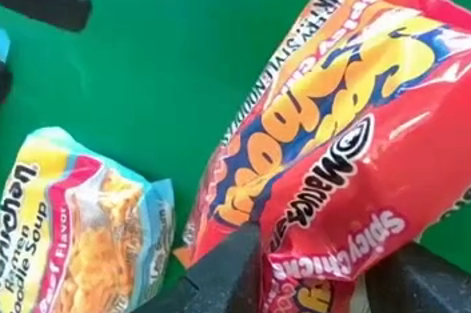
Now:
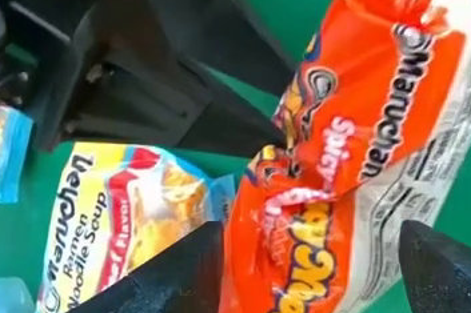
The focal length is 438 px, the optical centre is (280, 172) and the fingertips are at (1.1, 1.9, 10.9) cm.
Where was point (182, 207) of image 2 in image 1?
[115, 212]
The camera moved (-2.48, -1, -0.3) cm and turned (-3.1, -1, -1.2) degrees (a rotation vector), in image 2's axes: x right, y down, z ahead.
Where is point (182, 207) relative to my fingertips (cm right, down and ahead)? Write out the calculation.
Match in image 1: (115, 212)
Lens distortion: small
Without the rotation = (115, 212) rotated by (3.1, 1, 1.2) degrees = (124, 185)
Disparity in x = 124 - 182 = -58 px
Pixels from centre = 124 - 280 = -156 px
Depth = (focal length × move right - pixels from centre × move ahead) / disparity = (438 × (-2.48) - (-156) × (-0.3)) / (-58) = (-1086.24 - 46.8) / (-58) = -1133.04 / (-58) = 19.5 cm
Right of the camera = (x - centre x) × depth / focal length = (182 - 280) × 19.5 / 438 = -4.4 cm
Down from the camera = (y - centre y) × depth / focal length = (207 - 172) × 19.5 / 438 = 1.6 cm
Offset = (right, down, depth) - fingertips = (-4.4, 1.6, 19.5) - (1.1, 1.9, 10.9) = (-5.5, -0.3, 8.6) cm
Is that point where the fingertips would close? no
